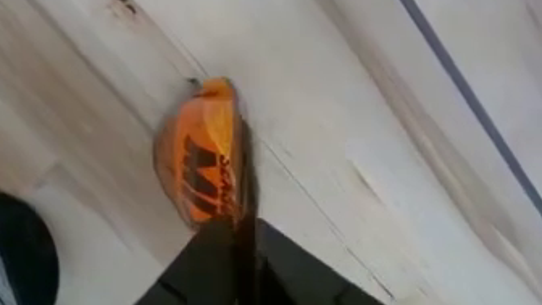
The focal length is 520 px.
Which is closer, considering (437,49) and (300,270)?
(300,270)

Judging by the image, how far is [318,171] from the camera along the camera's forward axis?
0.217 metres

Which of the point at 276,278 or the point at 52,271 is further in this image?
the point at 52,271

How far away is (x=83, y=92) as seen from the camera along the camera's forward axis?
186mm

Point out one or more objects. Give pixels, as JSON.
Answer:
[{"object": "small orange packet", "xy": [199, 158]}]

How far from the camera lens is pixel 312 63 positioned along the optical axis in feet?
0.664

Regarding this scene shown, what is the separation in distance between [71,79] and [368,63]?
0.113 meters

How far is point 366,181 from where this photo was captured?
0.223 metres

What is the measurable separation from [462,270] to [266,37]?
139 millimetres

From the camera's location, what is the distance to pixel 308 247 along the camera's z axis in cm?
22.8

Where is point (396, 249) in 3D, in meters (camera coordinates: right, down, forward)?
(0.053, 0.042, 0.237)

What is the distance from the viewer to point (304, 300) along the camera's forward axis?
0.227ft

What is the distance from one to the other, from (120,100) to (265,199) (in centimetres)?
7.1

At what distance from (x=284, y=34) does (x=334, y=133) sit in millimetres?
44

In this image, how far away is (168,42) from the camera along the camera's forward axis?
187 mm

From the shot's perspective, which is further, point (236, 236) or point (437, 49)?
point (437, 49)

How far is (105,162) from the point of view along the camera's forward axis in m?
0.196

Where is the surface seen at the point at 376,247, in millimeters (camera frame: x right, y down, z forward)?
(44, 41, 235)
